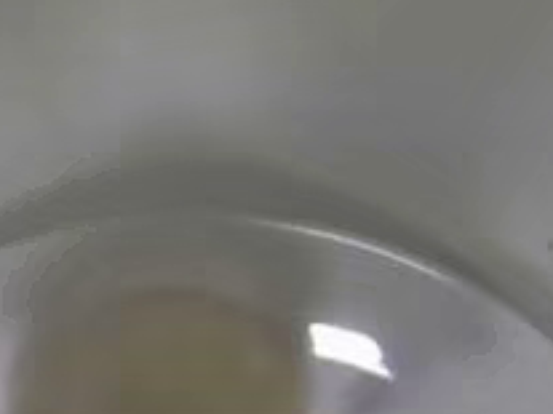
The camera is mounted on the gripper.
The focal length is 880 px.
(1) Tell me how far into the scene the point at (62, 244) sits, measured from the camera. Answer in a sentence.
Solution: The distance from the camera to the point at (62, 244) is 0.241m.
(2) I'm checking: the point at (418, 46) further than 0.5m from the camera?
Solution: No
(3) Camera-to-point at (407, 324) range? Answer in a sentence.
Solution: Relative to the camera, the point at (407, 324) sits at a depth of 0.266m.
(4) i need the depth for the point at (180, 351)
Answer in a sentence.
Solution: Along the camera's viewing axis, the point at (180, 351) is 0.253m out.
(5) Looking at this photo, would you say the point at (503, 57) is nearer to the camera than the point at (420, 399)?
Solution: No
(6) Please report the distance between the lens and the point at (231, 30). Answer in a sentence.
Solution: The camera sees the point at (231, 30) at a depth of 0.290m.
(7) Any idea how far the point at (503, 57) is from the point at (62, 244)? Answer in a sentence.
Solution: The point at (62, 244) lies at a distance from the point at (503, 57) of about 0.160m.
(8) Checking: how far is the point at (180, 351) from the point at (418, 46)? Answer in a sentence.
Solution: The distance of the point at (180, 351) from the point at (418, 46) is about 0.128m.
